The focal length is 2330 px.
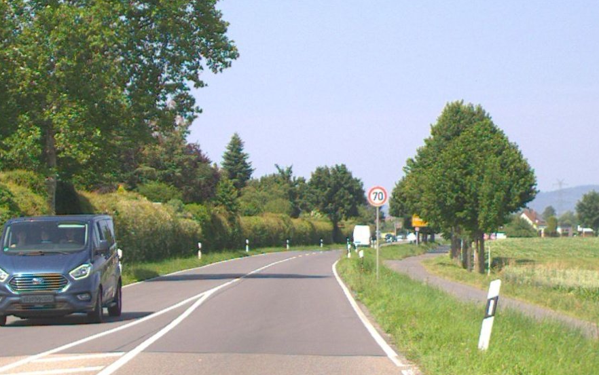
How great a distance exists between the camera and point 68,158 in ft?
262

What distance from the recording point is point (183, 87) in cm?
7975

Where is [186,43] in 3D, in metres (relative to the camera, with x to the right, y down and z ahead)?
(-3.87, -4.90, 79.66)

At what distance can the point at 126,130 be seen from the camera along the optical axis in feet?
255

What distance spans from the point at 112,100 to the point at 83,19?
3.14 m

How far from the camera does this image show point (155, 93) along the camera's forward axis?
78147mm

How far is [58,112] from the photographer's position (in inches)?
3067

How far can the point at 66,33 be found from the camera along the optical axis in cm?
7608

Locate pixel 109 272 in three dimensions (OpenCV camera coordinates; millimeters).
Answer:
(-3430, 1529, 41919)

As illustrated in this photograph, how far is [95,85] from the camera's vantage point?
78.4 metres

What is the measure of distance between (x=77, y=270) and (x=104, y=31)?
34.9 meters

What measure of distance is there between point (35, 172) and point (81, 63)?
158 inches

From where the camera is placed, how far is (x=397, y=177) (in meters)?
69.6

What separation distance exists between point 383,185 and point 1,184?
11.7m

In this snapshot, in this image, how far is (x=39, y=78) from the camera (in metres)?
77.7

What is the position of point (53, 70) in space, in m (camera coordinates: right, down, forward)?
(-8.15, -3.85, 77.20)

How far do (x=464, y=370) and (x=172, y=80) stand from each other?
56275 mm

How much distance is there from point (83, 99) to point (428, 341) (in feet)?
154
